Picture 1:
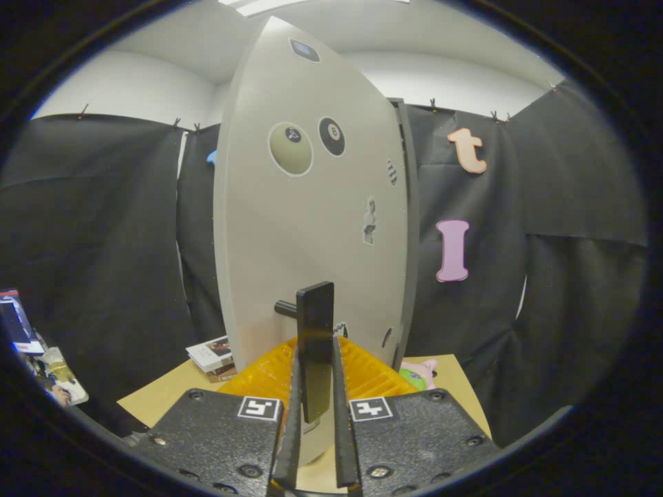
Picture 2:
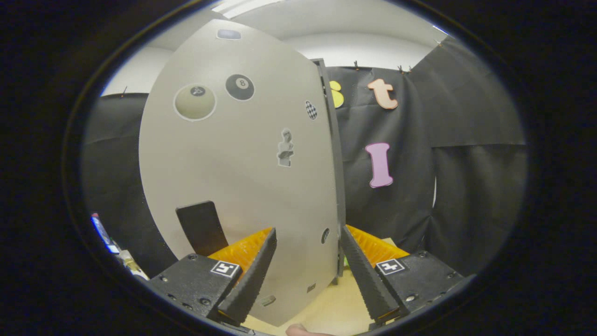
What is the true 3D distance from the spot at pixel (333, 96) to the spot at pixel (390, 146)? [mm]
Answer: 507 millimetres
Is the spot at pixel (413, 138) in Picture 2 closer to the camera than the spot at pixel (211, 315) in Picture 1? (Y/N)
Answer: Y
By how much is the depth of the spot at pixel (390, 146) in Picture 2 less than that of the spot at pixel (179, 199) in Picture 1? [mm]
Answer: 193 millimetres
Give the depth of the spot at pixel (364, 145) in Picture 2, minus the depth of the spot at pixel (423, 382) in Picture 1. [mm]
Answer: 304 millimetres
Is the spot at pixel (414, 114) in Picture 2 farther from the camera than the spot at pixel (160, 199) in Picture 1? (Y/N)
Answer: N
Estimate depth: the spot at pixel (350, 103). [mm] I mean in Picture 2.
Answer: 820 millimetres
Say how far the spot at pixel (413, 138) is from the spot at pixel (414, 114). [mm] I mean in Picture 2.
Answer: 202 millimetres
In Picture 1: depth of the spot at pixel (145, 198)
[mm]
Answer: 793 millimetres
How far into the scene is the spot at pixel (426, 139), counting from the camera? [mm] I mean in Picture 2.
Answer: 714 millimetres
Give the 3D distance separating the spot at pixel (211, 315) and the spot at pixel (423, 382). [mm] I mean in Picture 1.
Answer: 1093 millimetres
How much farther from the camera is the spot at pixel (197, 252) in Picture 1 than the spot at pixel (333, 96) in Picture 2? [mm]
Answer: 180 millimetres
